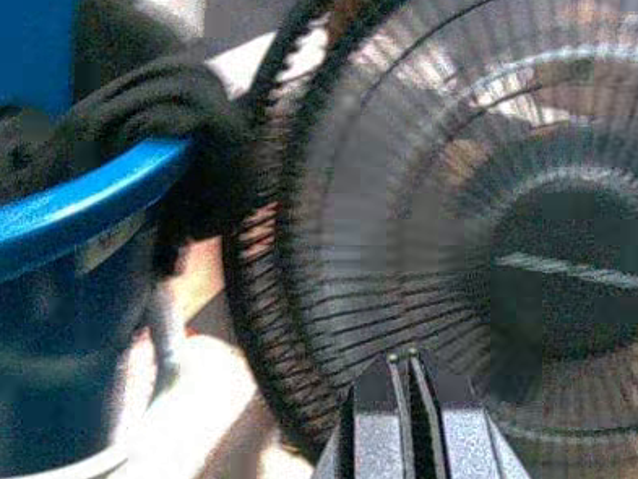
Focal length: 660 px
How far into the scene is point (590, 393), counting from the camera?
Roughly 30 cm.

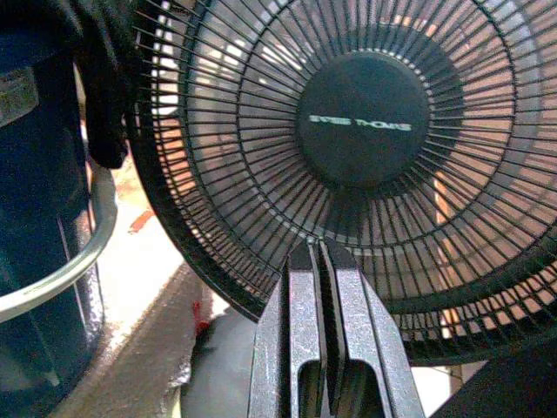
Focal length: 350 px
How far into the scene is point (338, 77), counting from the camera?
Roughly 21 cm.

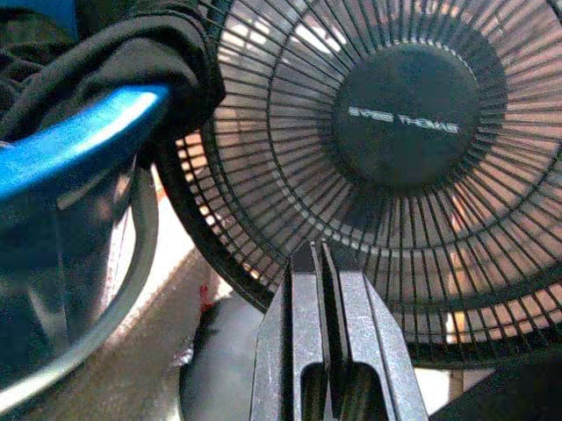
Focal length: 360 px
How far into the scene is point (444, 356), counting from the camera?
Roughly 25 cm.

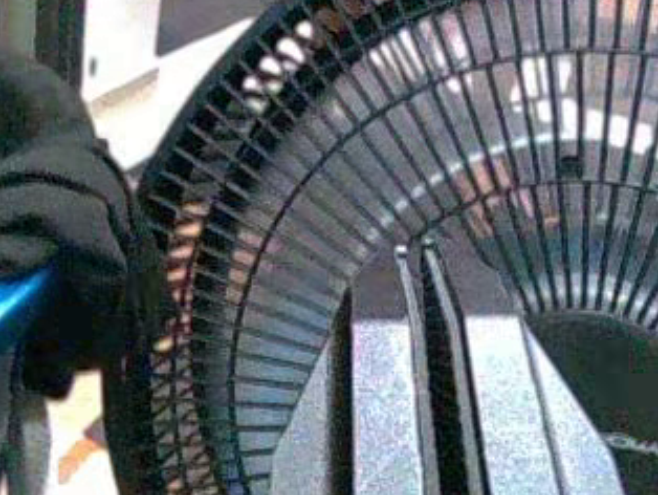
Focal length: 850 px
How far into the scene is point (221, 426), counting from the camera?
Roughly 31 cm.

